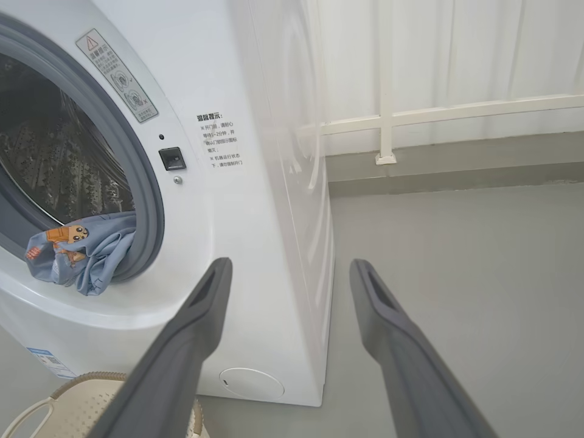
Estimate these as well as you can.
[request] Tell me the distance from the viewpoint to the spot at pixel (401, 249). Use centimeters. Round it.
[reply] 76 cm
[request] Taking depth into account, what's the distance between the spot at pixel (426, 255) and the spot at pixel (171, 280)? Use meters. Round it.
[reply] 0.60 m
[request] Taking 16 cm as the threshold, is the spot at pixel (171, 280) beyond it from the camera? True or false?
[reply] true
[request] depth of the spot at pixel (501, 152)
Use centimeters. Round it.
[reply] 92 cm
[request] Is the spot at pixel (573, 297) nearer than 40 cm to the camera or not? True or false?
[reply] false
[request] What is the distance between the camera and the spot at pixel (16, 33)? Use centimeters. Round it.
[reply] 23 cm
